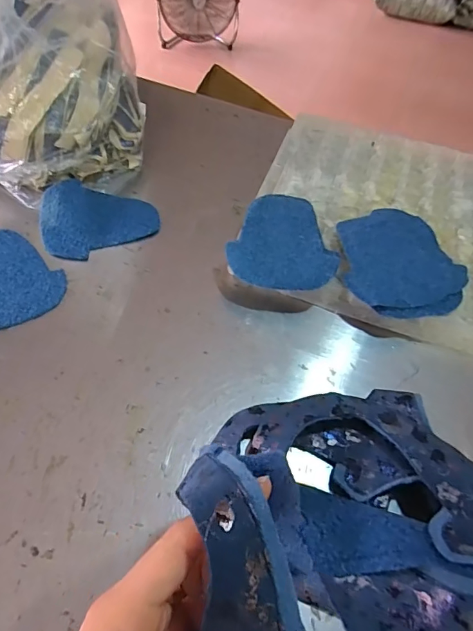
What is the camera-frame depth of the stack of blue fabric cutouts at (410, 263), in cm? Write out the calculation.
Edge pixels: (342, 272), (467, 272)
Actual size across the view: about 15.2 cm
Size in the image = 467 - 342 = 125 px
Focal length: about 430 px
Depth = focal length * actual size / size in the image = 430 * 15.2 / 125 = 52.3 cm
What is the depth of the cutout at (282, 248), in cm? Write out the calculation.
Edge pixels: (225, 257), (339, 257)
Actual size across the view: about 13.9 cm
Size in the image = 339 - 225 = 114 px
Depth = focal length * actual size / size in the image = 430 * 13.9 / 114 = 52.4 cm
